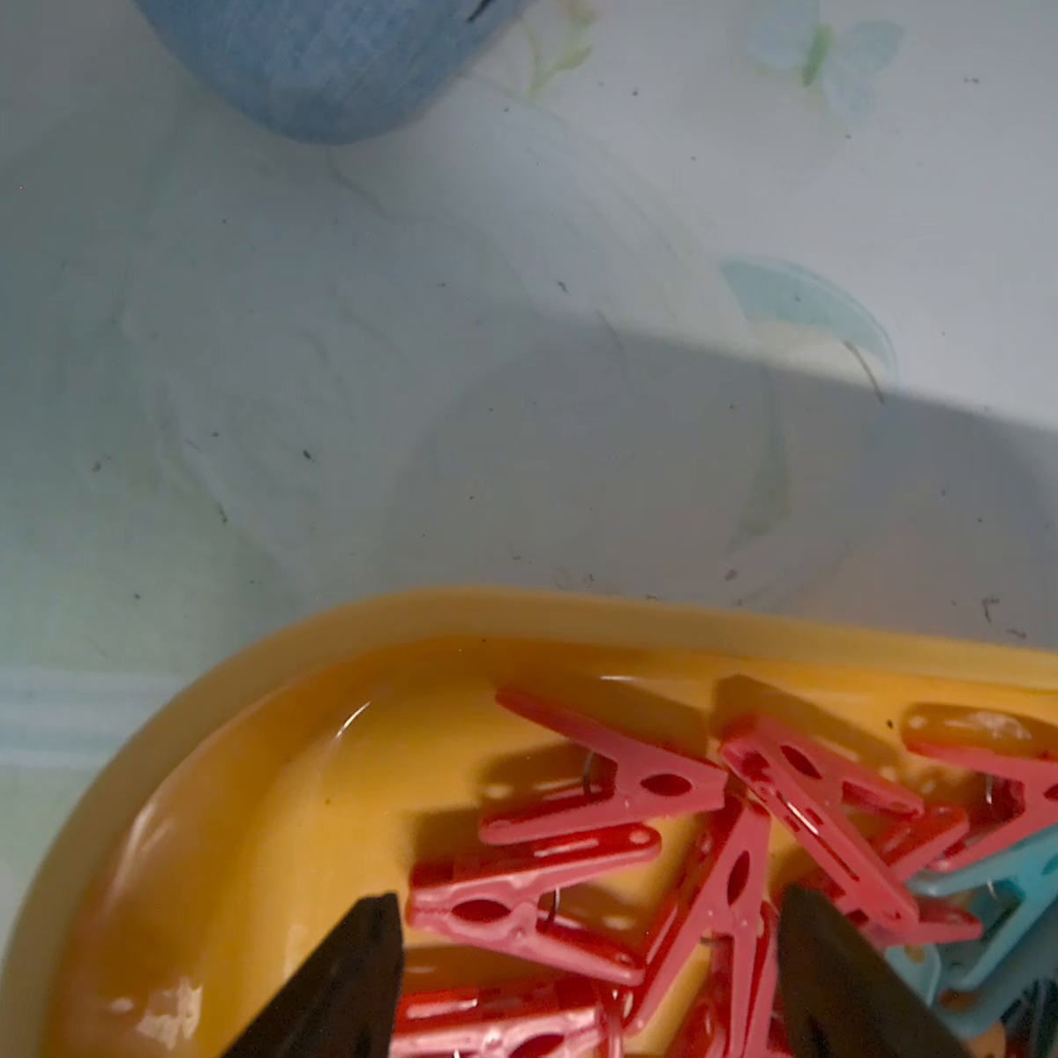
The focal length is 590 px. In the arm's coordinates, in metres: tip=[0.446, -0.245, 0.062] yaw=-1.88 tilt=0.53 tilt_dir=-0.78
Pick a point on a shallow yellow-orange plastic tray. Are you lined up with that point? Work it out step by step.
Shallow yellow-orange plastic tray: pixel (320, 765)
Where the gripper would land: (546, 804)
Gap right in the image ≈ -0.047 m
Gap up in the image ≈ 0.011 m
Image right, in the arm's axes = (cos(yaw), sin(yaw)) = (cos(-1.88), sin(-1.88)) = (-0.304, -0.953)
Image up, in the arm's axes = (-sin(yaw), cos(yaw)) = (0.953, -0.304)
Move = gap right · image right + gap up · image up = -0.047 · (-0.304, -0.953) + 0.011 · (0.953, -0.304) = (0.025, 0.041) m
Goal = tip + move = (0.446, -0.245) + (0.025, 0.041) = (0.471, -0.204) m
Distance to move = √(0.025² + 0.041²) = 0.048 m
Lined up (within 0.02 m)? 0.048 ≥ 0.02, so no
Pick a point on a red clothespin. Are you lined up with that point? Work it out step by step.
Red clothespin: pixel (656, 784)
Where the gripper would land: (546, 804)
Gap right in the image ≈ 0.025 m
Gap up in the image ≈ 0.003 m
Image right, in the arm's axes = (cos(yaw), sin(yaw)) = (cos(-1.88), sin(-1.88)) = (-0.304, -0.953)
Image up, in the arm's axes = (-sin(yaw), cos(yaw)) = (0.953, -0.304)
Move = gap right · image right + gap up · image up = 0.025 · (-0.304, -0.953) + 0.003 · (0.953, -0.304) = (-0.005, -0.025) m
Goal = tip + move = (0.446, -0.245) + (-0.005, -0.025) = (0.441, -0.270) m
Distance to move = √((-0.005)² + (-0.025)²) = 0.025 m
Lined up (within 0.02 m)? 0.025 ≥ 0.02, so no
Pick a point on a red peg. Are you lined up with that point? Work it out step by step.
Red peg: pixel (715, 901)
Where the gripper would land: (546, 804)
Gap right in the image ≈ 0.039 m
Gap up in the image ≈ -0.022 m
Image right, in the arm's axes = (cos(yaw), sin(yaw)) = (cos(-1.88), sin(-1.88)) = (-0.304, -0.953)
Image up, in the arm's axes = (-sin(yaw), cos(yaw)) = (0.953, -0.304)
Move = gap right · image right + gap up · image up = 0.039 · (-0.304, -0.953) + (-0.022) · (0.953, -0.304) = (-0.033, -0.030) m
Goal = tip + move = (0.446, -0.245) + (-0.033, -0.030) = (0.413, -0.275) m
Distance to move = √((-0.033)² + (-0.030)²) = 0.045 m
Lined up (within 0.02 m)? 0.045 ≥ 0.02, so no
